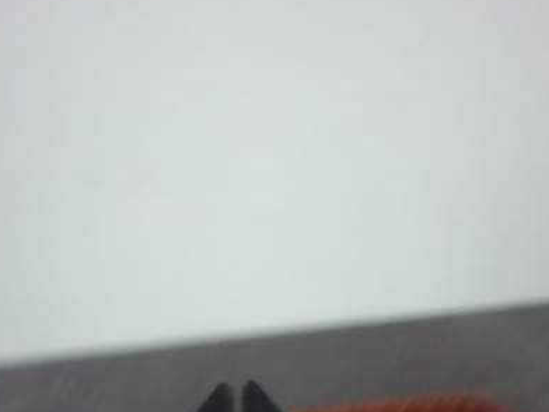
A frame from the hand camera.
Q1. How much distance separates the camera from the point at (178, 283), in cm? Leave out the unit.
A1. 75.9

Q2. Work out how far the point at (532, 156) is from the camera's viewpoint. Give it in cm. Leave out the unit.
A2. 80.7

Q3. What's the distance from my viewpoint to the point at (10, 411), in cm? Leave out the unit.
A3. 64.7

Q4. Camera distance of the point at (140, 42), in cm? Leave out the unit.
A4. 68.5

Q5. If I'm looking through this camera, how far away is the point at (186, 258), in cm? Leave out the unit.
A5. 75.4

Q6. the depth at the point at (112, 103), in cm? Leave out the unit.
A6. 69.4

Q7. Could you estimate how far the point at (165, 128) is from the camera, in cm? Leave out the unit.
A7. 71.1

